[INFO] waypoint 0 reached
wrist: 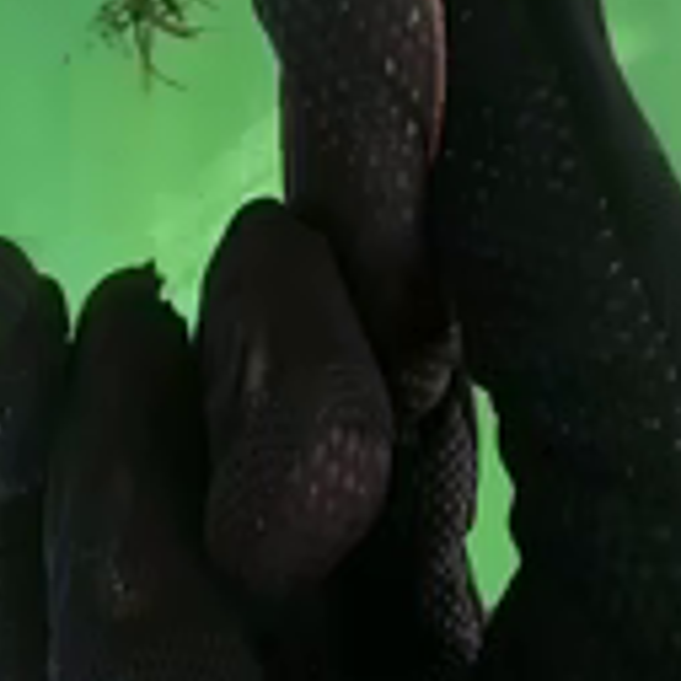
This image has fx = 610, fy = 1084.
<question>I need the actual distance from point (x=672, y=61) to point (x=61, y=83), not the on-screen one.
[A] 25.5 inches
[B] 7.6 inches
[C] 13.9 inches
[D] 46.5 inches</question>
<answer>D</answer>
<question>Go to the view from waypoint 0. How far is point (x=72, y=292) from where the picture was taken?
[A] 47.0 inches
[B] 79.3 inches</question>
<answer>A</answer>
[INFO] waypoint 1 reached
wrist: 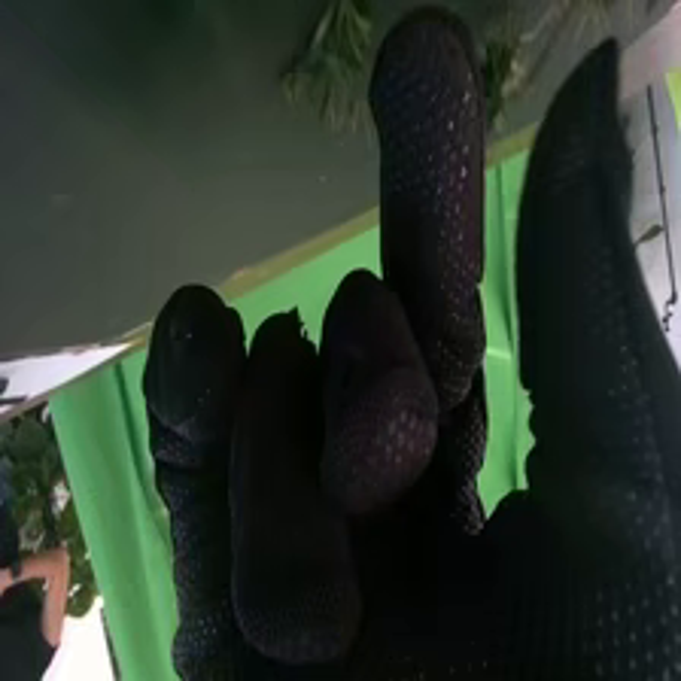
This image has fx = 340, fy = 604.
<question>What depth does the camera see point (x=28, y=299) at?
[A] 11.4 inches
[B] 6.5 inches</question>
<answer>B</answer>
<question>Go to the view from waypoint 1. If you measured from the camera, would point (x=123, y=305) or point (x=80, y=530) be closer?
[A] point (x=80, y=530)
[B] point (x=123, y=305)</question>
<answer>B</answer>
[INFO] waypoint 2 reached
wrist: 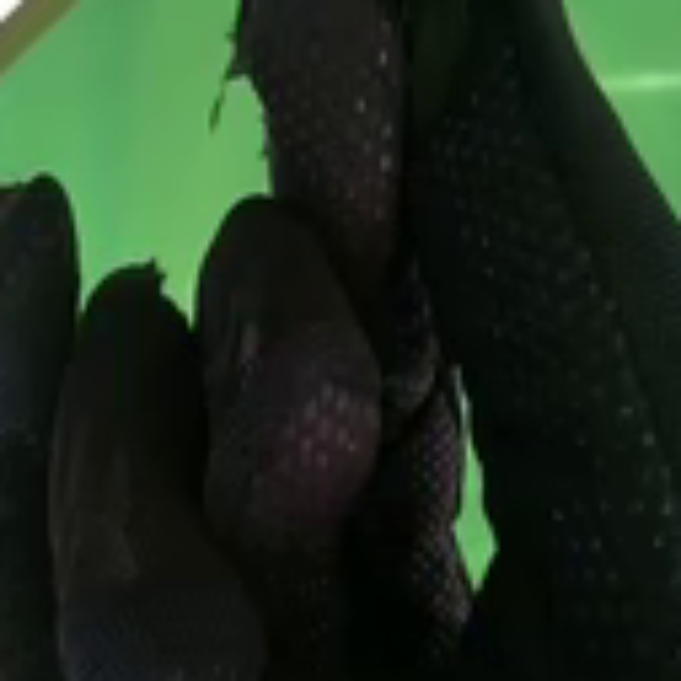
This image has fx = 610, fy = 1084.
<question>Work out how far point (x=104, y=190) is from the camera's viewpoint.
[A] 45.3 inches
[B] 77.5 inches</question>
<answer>A</answer>
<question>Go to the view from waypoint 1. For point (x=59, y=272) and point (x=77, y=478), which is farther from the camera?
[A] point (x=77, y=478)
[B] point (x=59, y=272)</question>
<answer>A</answer>
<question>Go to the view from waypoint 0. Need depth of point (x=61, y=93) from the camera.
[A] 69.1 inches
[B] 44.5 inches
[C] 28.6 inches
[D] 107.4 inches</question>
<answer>B</answer>
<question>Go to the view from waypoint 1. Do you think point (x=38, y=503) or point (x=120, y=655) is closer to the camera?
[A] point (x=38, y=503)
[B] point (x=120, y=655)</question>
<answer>B</answer>
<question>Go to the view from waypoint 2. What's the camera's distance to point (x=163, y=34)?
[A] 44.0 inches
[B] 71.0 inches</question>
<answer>A</answer>
